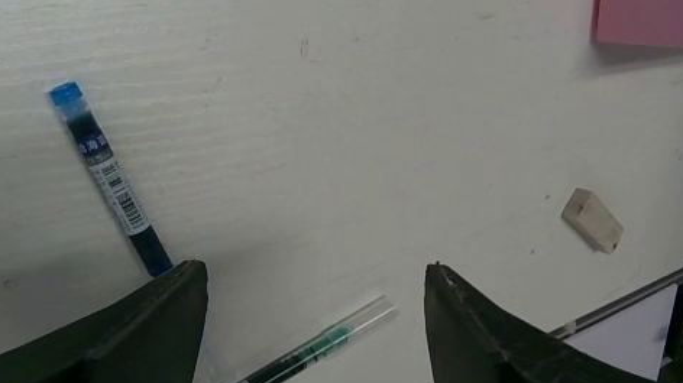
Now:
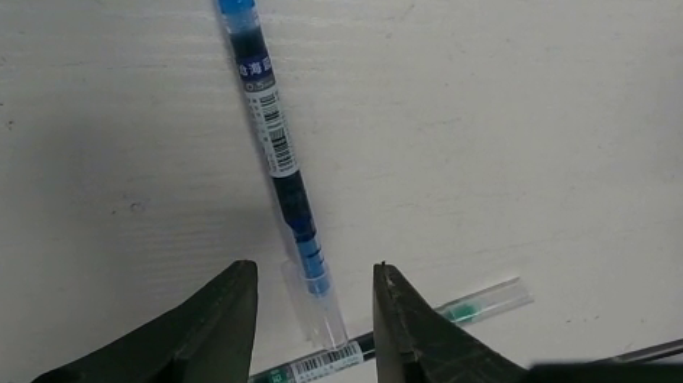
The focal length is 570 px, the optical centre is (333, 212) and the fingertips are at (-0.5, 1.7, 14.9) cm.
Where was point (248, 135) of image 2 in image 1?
[100, 204]
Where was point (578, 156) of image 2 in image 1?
[400, 180]
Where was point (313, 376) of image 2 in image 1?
out of view
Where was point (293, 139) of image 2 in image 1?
[140, 201]
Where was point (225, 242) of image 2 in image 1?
[98, 303]
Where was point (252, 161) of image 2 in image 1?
[109, 226]
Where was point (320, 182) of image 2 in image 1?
[175, 236]
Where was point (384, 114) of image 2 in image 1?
[218, 169]
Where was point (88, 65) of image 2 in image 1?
out of view
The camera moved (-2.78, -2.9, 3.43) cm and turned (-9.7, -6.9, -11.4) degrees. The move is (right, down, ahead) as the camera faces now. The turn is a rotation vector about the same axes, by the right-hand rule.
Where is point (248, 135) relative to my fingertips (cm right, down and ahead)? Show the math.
In image 1: (100, 204)
Lens distortion: small
Without the rotation = (100, 204) rotated by (9.7, 6.9, 11.4) degrees = (188, 70)
Parallax in y = 70 - 135 = -65 px
Pixels from centre = 70 - 212 = -142 px
Depth = (focal length · move down - pixels from centre · move ahead) / parallax = (570 · (-2.9) - (-142) · 3.43) / (-65) = (-1653 - (-487.06)) / (-65) = -1165.94 / (-65) = 17.9 cm
Right of the camera = (x - centre x) · depth / focal length = (248 - 333) · 17.9 / 570 = -2.7 cm
Down from the camera = (y - centre y) · depth / focal length = (135 - 212) · 17.9 / 570 = -2.4 cm
Offset = (right, down, depth) - fingertips = (-2.7, -2.4, 17.9) - (-0.5, 1.7, 14.9) = (-2.2, -4.1, 3.0) cm
Is that point where the fingertips would close? no
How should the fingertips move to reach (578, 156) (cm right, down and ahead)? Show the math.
In image 1: (400, 180)
Lens distortion: small
Without the rotation = (400, 180) rotated by (9.7, 6.9, 11.4) degrees = (488, 102)
Parallax in x = 488 - 578 = -90 px
Pixels from centre = 488 - 333 = 155 px
Depth = (focal length · move right - pixels from centre · move ahead) / parallax = (570 · (-2.78) - 155 · 3.43) / (-90) = (-1584.6 - 531.65) / (-90) = -2116.25 / (-90) = 23.5 cm
Right of the camera = (x - centre x) · depth / focal length = (578 - 333) · 23.5 / 570 = 10.1 cm
Down from the camera = (y - centre y) · depth / focal length = (156 - 212) · 23.5 / 570 = -2.3 cm
Offset = (right, down, depth) - fingertips = (10.1, -2.3, 23.5) - (-0.5, 1.7, 14.9) = (10.6, -4.0, 8.6) cm
Is that point where the fingertips would close? no
